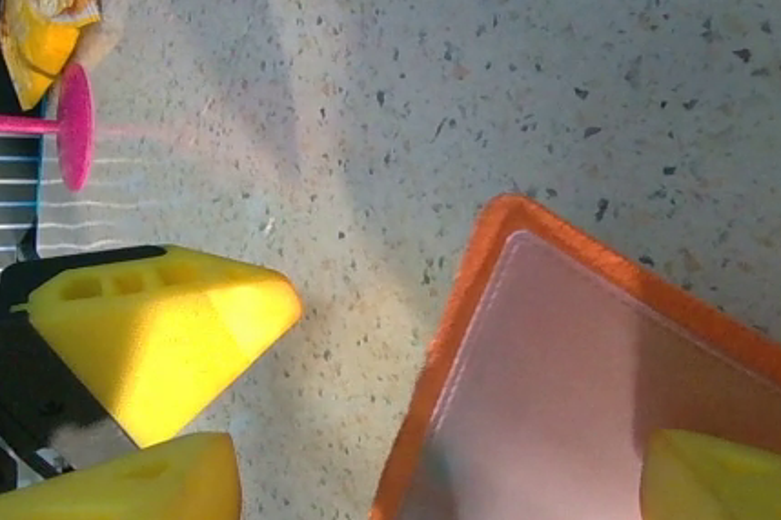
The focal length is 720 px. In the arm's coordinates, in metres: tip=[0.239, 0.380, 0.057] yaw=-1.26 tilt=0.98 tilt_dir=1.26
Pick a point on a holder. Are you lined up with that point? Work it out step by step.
Holder: at (572, 397)
Spot straight below the gripper: (588, 427)
Error right in the picture ≈ -0.003 m
Error up in the picture ≈ 0.004 m
Picture right, in the arm's axes = (cos(yaw), sin(yaw)) = (cos(-1.26), sin(-1.26)) = (0.306, -0.952)
Picture up, in the arm's axes = (-sin(yaw), cos(yaw)) = (0.952, 0.306)
Move = error right × picture right + error up × picture up = -0.003 × (0.306, -0.952) + 0.004 × (0.952, 0.306) = (0.003, 0.004) m
New position = tip + move = (0.239, 0.380) + (0.003, 0.004) = (0.242, 0.384) m
Distance to move = √(0.003² + 0.004²) = 0.005 m
Lined up (within 0.02 m)? 0.005 < 0.02, so yes
